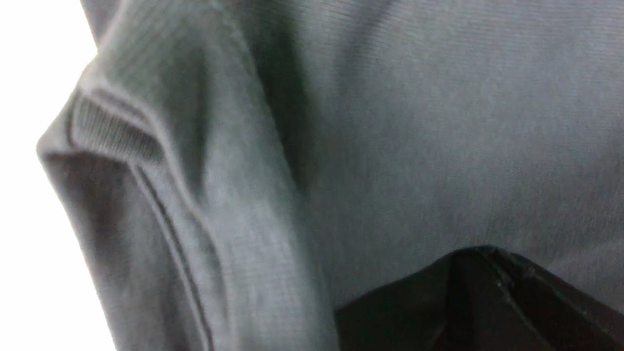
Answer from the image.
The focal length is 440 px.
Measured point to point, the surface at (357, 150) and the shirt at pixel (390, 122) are 1.0 cm apart.
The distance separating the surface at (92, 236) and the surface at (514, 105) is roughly 10.3 cm.
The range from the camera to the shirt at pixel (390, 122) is 10.5 cm.
